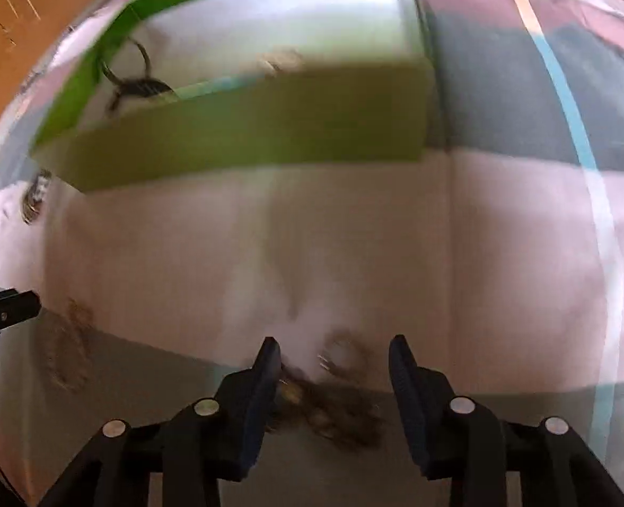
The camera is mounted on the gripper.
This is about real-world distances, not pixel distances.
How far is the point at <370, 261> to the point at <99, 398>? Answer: Around 0.198 m.
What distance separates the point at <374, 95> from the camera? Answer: 0.128 m, roughly.
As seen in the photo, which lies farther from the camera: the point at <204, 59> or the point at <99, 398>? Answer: The point at <204, 59> is the more distant one.
